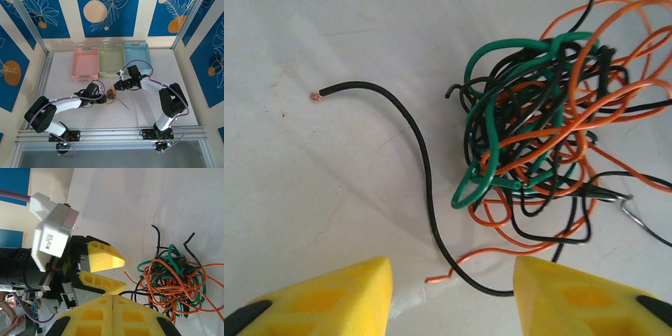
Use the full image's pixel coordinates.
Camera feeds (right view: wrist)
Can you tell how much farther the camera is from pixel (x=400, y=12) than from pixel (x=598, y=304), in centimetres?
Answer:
Around 5.7 centimetres, I think.
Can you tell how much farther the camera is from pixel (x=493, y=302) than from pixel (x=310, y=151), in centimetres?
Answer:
Around 3.4 centimetres, I think.
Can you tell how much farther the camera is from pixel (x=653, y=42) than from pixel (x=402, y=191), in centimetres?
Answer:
Around 8.9 centimetres, I think.
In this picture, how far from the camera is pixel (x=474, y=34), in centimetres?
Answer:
It's about 14.1 centimetres away.
